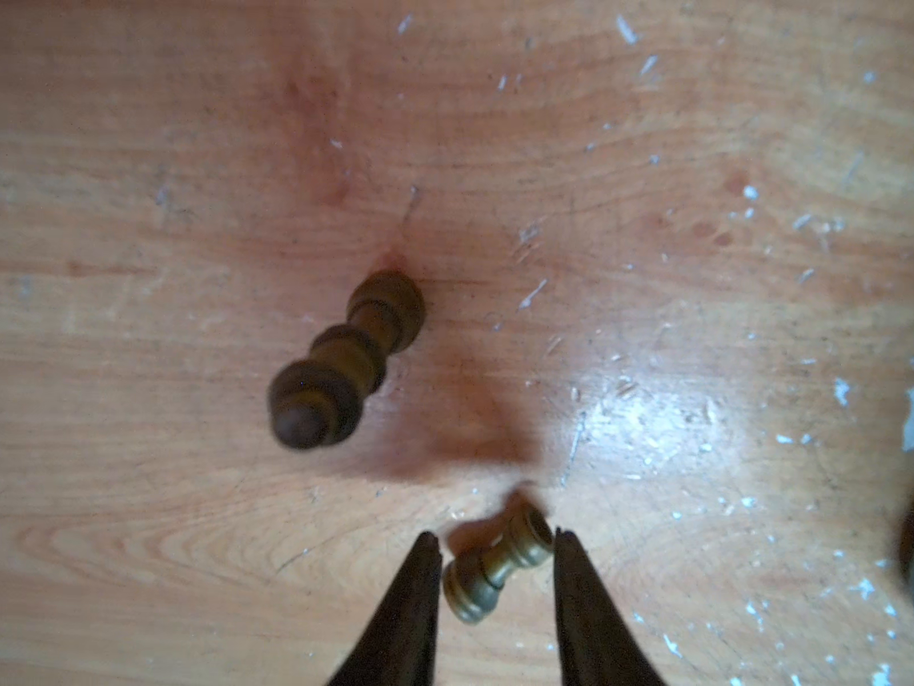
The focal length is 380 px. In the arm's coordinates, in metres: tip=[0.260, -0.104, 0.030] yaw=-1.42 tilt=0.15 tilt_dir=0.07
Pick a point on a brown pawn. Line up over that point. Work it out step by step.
Brown pawn: at (473, 579)
Spot straight below the gripper: (489, 497)
Error right in the picture ~ -0.005 m
Error up in the picture ~ -0.017 m
Picture right, in the arm's axes = (cos(yaw), sin(yaw)) = (cos(-1.42), sin(-1.42)) = (0.150, -0.989)
Picture up, in the arm's axes = (-sin(yaw), cos(yaw)) = (0.989, 0.150)
Move = error right * picture right + error up * picture up = -0.005 * (0.150, -0.989) + (-0.017) * (0.989, 0.150) = (-0.018, 0.002) m
New position = tip + move = (0.260, -0.104) + (-0.018, 0.002) = (0.242, -0.102) m
Length of the move = sqrt((-0.018)**2 + 0.002**2) = 0.018 m
Lined up before moving (within 0.02 m)? 0.018 < 0.02, so yes
